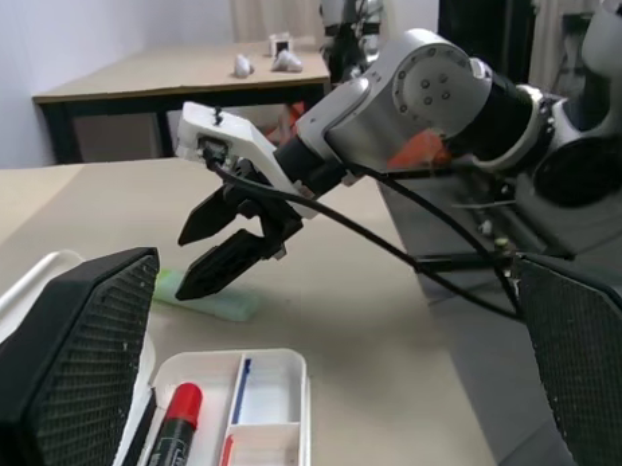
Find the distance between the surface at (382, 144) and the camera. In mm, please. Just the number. 362
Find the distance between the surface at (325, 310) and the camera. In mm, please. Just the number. 384
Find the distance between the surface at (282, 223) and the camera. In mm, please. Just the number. 377
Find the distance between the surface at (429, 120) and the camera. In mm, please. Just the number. 355
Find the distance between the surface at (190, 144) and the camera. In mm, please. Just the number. 340
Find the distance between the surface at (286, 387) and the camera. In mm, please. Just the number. 311
